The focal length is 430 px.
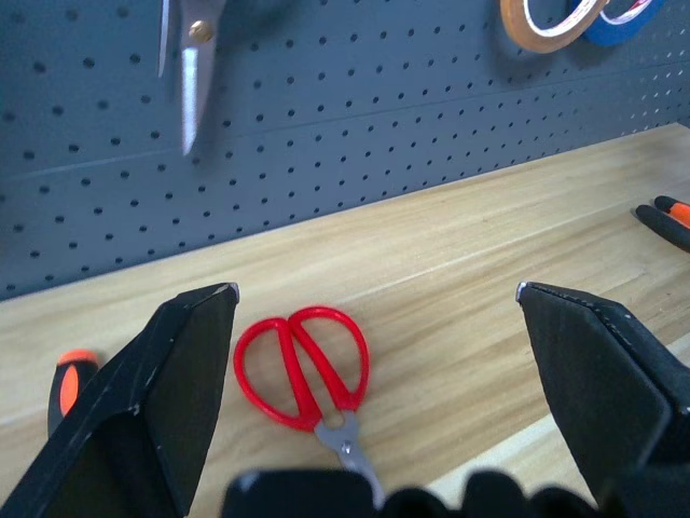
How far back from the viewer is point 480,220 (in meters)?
0.403

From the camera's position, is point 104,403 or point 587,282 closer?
point 104,403

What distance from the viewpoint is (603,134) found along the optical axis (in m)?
0.522

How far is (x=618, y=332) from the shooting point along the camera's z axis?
7.1 centimetres

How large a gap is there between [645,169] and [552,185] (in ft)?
0.446

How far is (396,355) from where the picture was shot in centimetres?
29.4

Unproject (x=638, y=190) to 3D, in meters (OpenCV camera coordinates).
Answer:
(0.324, -0.081, 0.460)

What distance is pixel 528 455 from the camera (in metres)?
0.251

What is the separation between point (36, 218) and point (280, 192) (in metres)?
0.174

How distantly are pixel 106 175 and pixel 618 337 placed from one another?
12.05 inches

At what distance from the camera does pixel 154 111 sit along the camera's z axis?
270 millimetres

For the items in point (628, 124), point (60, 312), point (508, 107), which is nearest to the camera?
point (60, 312)

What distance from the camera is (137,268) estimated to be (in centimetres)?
34.0

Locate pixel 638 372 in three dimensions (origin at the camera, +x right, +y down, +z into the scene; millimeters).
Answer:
(46, 17, 65)

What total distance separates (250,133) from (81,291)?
0.177 meters

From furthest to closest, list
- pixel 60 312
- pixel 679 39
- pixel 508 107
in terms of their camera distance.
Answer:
1. pixel 679 39
2. pixel 508 107
3. pixel 60 312

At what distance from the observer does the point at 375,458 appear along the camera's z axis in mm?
246

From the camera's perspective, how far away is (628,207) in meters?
0.434

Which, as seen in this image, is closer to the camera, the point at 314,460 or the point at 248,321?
the point at 314,460

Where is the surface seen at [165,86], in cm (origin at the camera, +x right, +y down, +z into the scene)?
(-11.1, -11.1, 26.2)

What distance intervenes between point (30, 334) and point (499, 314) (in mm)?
339

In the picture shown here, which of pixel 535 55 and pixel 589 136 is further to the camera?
pixel 589 136

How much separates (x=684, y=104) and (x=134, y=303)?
2.320 ft
